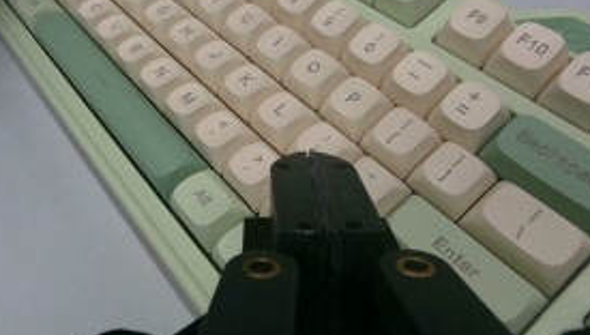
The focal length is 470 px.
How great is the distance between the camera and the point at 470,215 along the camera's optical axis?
0.126 m

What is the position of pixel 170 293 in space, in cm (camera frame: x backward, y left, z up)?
(-15.5, 4.2, -4.2)

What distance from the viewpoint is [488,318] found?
0.196 ft

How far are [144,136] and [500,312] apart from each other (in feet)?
0.384

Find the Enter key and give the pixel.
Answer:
[458,263]

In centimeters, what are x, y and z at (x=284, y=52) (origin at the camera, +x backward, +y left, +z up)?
(-16.4, 0.4, 4.0)

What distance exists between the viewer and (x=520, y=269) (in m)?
0.119

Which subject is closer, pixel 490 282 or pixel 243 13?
pixel 490 282

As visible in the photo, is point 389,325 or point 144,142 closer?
point 389,325

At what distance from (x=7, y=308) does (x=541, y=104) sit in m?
0.188

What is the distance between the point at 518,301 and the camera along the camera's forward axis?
0.112 m

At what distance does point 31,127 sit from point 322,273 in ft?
0.596

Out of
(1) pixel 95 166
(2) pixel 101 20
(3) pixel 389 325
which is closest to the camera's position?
(3) pixel 389 325

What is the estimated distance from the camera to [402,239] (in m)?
0.123

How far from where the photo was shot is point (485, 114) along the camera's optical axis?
13.5cm

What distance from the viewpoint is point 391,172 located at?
13.9 cm

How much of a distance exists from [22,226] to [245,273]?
5.77 inches

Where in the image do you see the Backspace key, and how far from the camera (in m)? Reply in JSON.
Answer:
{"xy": [565, 170], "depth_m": 0.123}

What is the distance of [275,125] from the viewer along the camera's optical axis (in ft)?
0.488
